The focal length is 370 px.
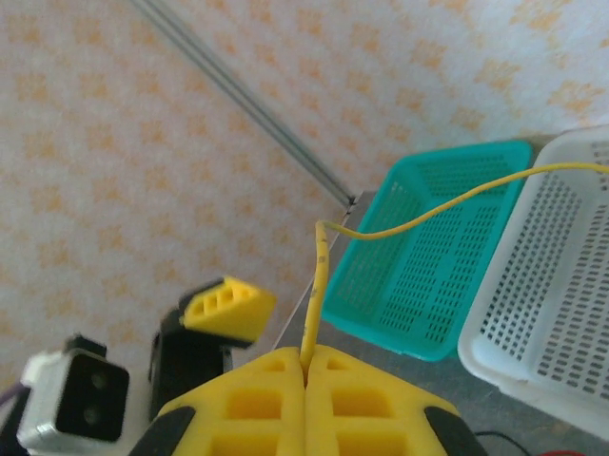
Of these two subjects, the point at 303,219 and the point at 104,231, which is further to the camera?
the point at 303,219

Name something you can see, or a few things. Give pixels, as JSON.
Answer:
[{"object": "yellow cable", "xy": [428, 212]}]

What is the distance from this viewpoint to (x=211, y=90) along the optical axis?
2.606 ft

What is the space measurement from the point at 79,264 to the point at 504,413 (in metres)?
0.713

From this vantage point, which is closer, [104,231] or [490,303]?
[490,303]

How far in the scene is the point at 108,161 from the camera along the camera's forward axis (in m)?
0.692

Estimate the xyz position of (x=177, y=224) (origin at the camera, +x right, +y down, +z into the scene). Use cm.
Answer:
(-27.1, -0.1, 76.9)

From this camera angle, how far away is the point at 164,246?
756 millimetres

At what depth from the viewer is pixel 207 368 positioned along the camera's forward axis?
0.256m

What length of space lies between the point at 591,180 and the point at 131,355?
0.835 m

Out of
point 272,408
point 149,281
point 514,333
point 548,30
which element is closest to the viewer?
point 272,408

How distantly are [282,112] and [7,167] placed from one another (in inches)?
20.29

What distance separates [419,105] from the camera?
0.602 metres

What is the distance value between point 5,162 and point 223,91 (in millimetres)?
418

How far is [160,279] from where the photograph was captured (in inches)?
29.75

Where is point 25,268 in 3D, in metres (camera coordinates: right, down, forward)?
(-0.484, 0.074, 0.629)

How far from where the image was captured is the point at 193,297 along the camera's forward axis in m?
0.255

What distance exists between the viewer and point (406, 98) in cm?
60.2
